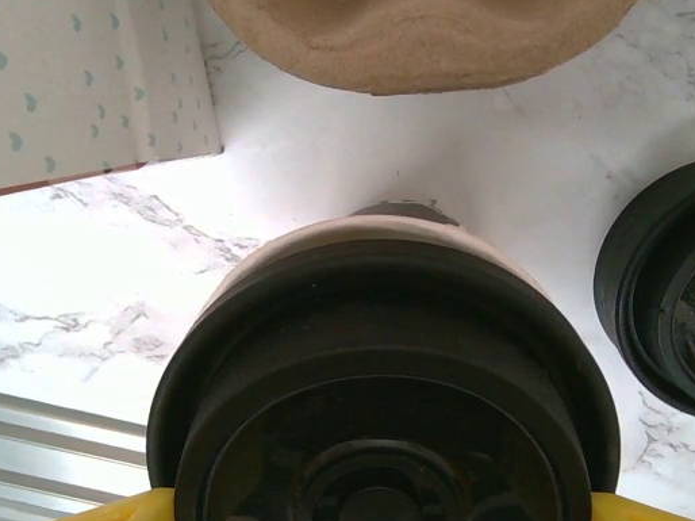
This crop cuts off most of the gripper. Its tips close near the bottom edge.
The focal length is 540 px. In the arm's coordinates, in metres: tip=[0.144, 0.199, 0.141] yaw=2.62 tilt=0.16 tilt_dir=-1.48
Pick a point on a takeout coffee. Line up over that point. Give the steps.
Takeout coffee: pixel (384, 433)
Spot straight below the gripper: (379, 518)
Error right in the picture ≈ 0.001 m
Error up in the picture ≈ 0.022 m
Picture right, in the arm's axes = (cos(yaw), sin(yaw)) = (cos(2.62), sin(2.62)) = (-0.867, 0.498)
Picture up, in the arm's axes = (-sin(yaw), cos(yaw)) = (-0.498, -0.867)
Move = error right × picture right + error up × picture up = 0.001 × (-0.867, 0.498) + 0.022 × (-0.498, -0.867) = (-0.012, -0.019) m
New position = tip + move = (0.144, 0.199) + (-0.012, -0.019) = (0.132, 0.180) m
Length of the move = √((-0.012)² + (-0.019)²) = 0.022 m
Lined up to begin with (within 0.02 m)? 0.022 ≥ 0.02, so no
